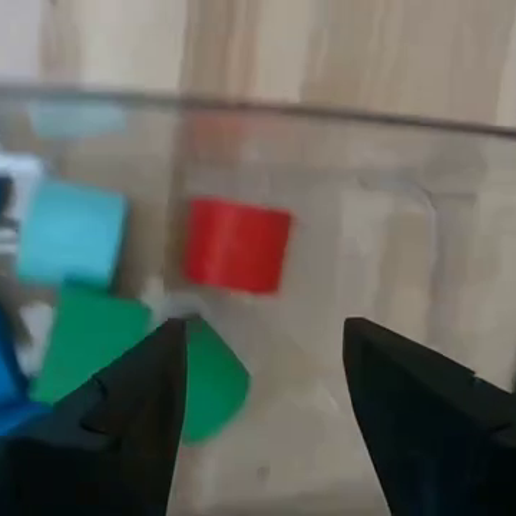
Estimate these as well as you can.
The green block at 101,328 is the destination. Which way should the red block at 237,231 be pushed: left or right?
left
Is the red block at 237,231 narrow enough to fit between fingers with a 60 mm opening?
yes
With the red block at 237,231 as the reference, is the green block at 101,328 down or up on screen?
down
